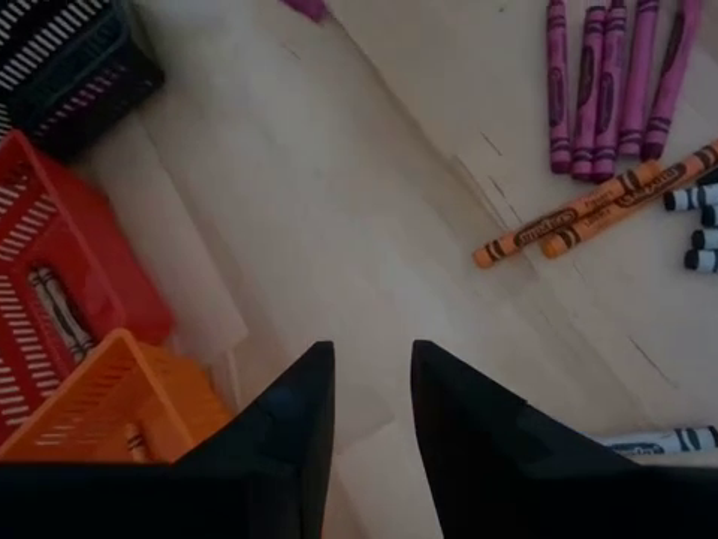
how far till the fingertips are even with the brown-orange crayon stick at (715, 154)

106 millimeters

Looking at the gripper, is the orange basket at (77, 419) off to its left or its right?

Left

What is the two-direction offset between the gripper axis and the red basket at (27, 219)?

211 millimeters left, then 25 millimeters down

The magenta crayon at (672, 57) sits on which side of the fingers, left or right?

Right

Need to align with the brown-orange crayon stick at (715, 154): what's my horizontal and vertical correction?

148 millimeters right, then 31 millimeters up

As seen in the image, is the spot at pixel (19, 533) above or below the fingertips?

Below

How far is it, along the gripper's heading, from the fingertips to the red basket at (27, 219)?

220 millimeters

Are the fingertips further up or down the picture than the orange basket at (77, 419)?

Up

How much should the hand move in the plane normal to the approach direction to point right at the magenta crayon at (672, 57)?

138 millimeters right, then 69 millimeters up

